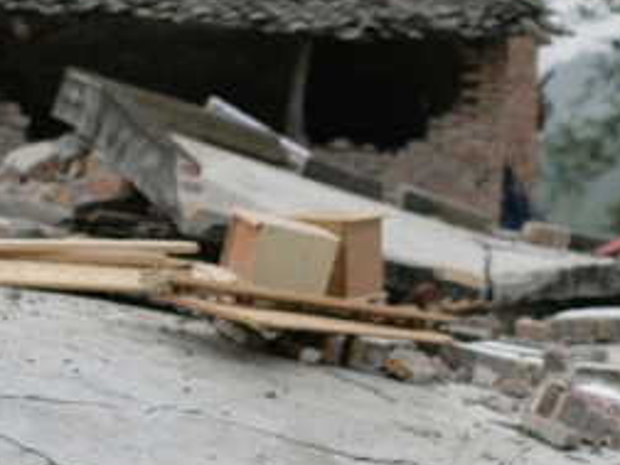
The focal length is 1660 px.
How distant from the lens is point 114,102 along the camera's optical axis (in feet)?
40.0

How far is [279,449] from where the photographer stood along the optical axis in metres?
7.57

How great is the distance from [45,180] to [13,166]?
1.69ft

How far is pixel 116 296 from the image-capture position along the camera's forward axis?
9.58m

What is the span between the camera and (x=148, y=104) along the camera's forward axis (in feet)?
43.4

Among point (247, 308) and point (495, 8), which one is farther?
point (495, 8)

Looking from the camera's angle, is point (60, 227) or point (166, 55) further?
point (166, 55)

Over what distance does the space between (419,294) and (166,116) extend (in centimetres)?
319

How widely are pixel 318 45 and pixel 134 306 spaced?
1113 cm

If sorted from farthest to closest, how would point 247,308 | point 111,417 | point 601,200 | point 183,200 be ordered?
point 601,200
point 183,200
point 247,308
point 111,417

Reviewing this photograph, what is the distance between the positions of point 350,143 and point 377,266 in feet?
27.2

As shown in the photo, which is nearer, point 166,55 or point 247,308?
point 247,308

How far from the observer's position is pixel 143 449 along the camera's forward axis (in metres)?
7.22

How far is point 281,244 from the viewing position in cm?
919

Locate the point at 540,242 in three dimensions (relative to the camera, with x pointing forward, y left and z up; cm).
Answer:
(1522, -212, -9)

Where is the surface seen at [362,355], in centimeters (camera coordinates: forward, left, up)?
(920, -29, -68)

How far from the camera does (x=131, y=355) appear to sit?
825 cm

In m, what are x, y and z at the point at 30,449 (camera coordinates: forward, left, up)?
(6.93, 1.14, -0.89)

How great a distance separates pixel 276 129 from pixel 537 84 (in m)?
4.05

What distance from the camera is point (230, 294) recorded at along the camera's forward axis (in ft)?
29.0

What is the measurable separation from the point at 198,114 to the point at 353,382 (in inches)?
214

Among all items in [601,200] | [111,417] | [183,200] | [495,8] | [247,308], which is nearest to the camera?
[111,417]

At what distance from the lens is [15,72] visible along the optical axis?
19286 millimetres
